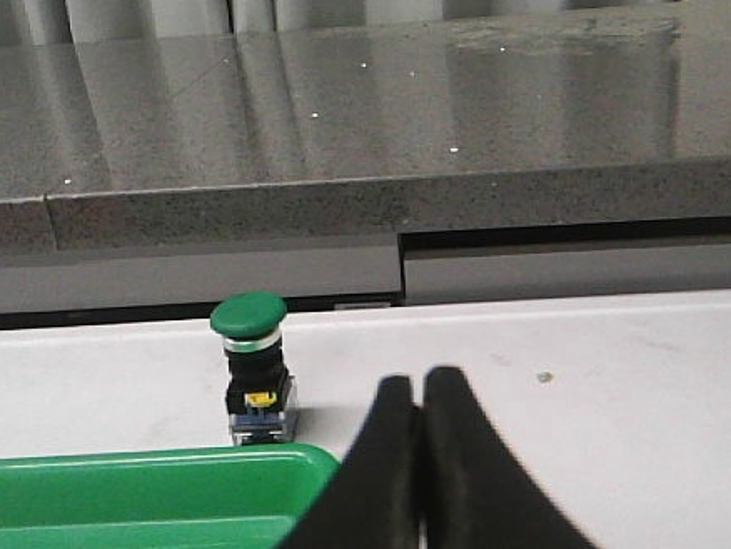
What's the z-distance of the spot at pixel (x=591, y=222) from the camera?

Roughly 54.6 cm.

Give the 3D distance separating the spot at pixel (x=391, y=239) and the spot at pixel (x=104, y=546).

Roughly 25.4 cm.

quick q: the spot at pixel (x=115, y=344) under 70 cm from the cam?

Yep.

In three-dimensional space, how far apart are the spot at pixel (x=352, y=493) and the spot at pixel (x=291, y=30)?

Roughly 105.7 cm.

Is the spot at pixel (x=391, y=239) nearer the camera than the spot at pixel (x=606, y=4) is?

Yep.

